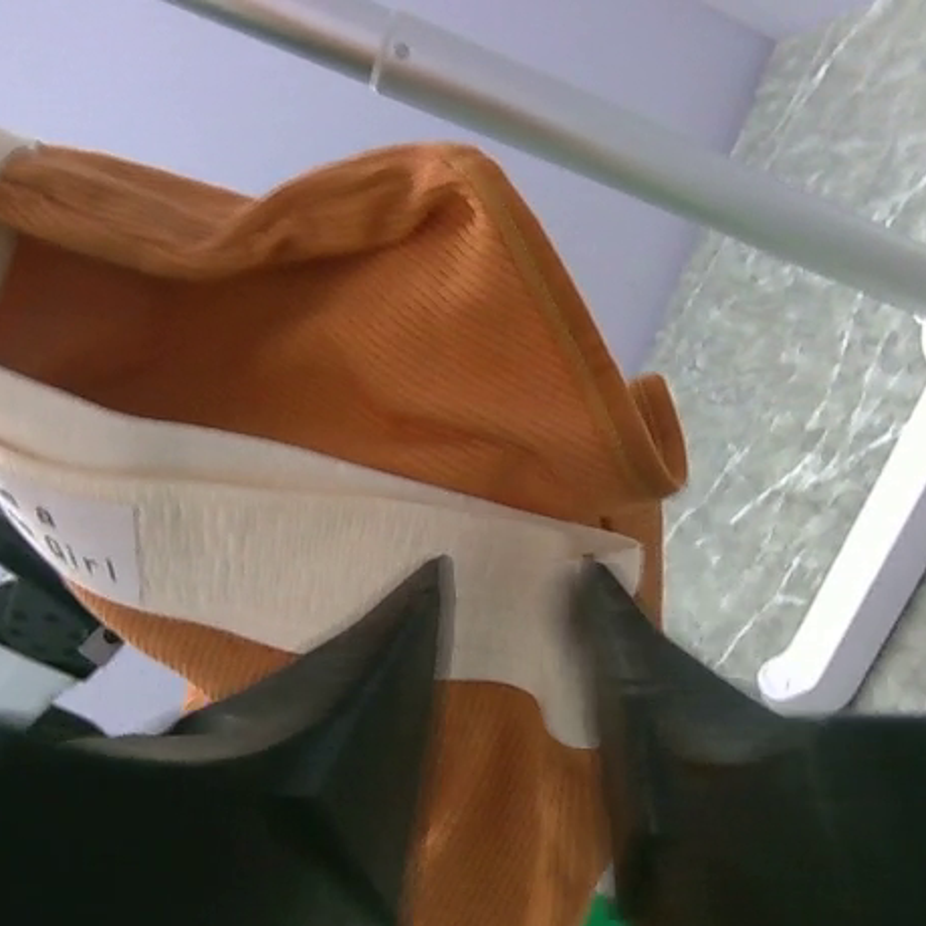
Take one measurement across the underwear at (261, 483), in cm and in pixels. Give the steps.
Real span ~ 12.2 cm
Opposite edges: (102, 618), (548, 243)
Apparent span = sqrt((548 - 102)**2 + (618 - 243)**2) = 583 px
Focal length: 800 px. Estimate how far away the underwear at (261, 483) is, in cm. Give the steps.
Distance = focal length * real span / apparent span = 800 * 12.2 / 583 = 16.7 cm
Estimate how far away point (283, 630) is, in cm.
16.4
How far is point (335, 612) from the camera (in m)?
0.160
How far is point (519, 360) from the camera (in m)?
0.155
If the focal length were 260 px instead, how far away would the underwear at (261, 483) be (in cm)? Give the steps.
Distance = focal length * real span / apparent span = 260 * 12.2 / 583 = 5.4 cm
